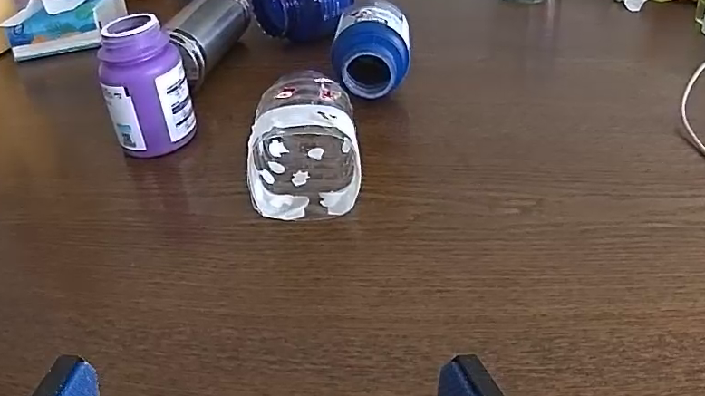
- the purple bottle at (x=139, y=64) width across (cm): 6.1
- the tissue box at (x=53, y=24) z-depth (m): 0.616
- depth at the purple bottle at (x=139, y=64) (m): 0.373
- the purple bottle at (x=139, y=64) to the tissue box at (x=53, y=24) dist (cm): 32.3
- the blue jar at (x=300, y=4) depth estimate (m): 0.504
